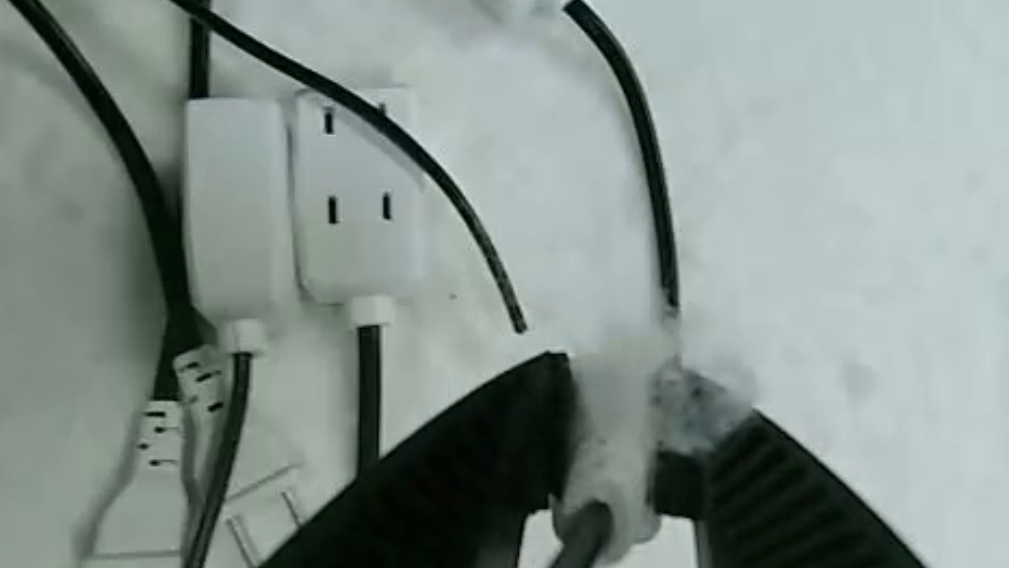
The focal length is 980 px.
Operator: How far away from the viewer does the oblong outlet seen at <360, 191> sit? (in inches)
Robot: About 9 in
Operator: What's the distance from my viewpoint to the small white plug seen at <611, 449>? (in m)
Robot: About 0.12 m
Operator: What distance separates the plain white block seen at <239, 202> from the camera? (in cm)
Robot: About 22 cm
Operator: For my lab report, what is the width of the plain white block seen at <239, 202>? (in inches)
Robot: About 1 in
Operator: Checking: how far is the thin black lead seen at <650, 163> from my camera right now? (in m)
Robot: About 0.26 m
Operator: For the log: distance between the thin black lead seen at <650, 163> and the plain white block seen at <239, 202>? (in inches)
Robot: About 4 in
